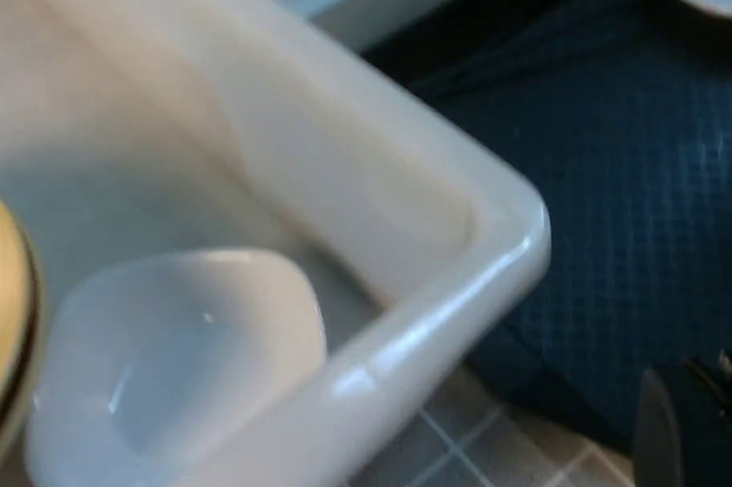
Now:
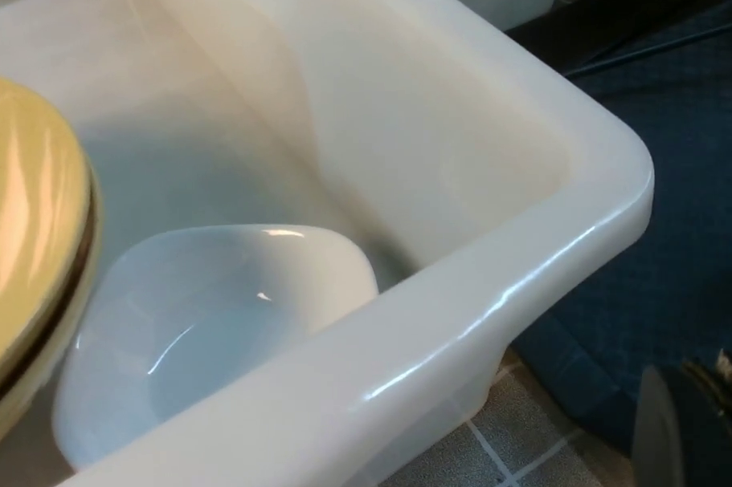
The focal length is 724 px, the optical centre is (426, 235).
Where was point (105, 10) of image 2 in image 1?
[10, 30]
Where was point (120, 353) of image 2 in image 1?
[82, 395]
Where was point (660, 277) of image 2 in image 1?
[578, 253]
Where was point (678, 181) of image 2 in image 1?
[588, 156]
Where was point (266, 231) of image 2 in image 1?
[209, 259]
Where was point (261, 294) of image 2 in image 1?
[207, 315]
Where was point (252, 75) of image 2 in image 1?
[171, 94]
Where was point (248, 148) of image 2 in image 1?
[177, 165]
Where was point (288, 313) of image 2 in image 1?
[236, 333]
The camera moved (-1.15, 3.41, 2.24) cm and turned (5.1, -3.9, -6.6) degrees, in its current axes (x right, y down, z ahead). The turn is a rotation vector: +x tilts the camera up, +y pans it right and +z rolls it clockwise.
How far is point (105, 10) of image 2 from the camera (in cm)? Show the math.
Match in image 1: (10, 30)
Lens distortion: small
With the camera's turn undone = (10, 30) rotated by (-5.1, 3.9, 6.6) degrees = (102, 63)
Parallax in y = 63 - 10 = 53 px
Pixels from centre = 63 - 235 = -172 px
Depth = (focal length * move down - pixels from centre * move ahead) / parallax = (724 * 3.41 - (-172) * 2.24) / 53 = (2468.84 - (-385.28)) / 53 = 2854.12 / 53 = 53.9 cm
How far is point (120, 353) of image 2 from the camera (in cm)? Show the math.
Match in image 1: (82, 395)
Lens distortion: small
With the camera's turn undone = (82, 395) rotated by (-5.1, 3.9, 6.6) degrees = (115, 420)
Parallax in y = 420 - 353 = 67 px
Pixels from centre = 420 - 235 = 185 px
Depth = (focal length * move down - pixels from centre * move ahead) / parallax = (724 * 3.41 - 185 * 2.24) / 67 = (2468.84 - 414.4) / 67 = 2054.44 / 67 = 30.7 cm
